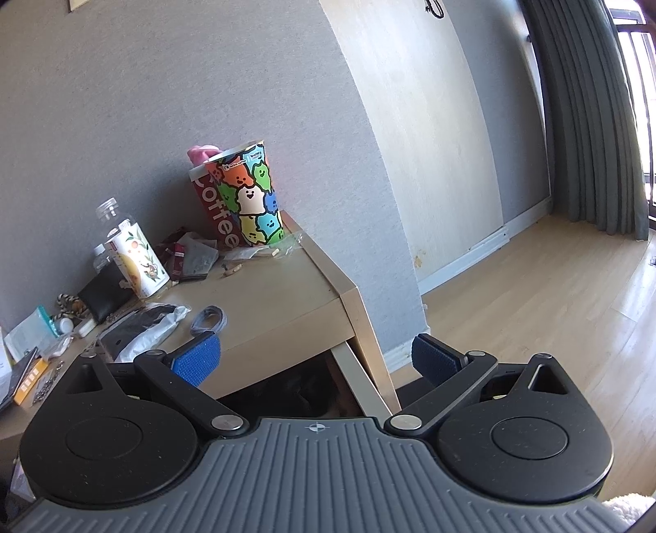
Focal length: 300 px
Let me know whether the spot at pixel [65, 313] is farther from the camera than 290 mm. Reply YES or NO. YES
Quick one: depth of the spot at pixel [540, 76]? I'd estimate 879 mm.
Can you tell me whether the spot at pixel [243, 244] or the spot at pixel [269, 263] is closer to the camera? The spot at pixel [269, 263] sits closer.
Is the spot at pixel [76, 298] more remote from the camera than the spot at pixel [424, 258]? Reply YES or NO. NO
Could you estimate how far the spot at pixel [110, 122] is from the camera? Roughly 462 mm from the viewpoint.
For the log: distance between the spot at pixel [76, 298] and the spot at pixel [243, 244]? Around 457 mm.
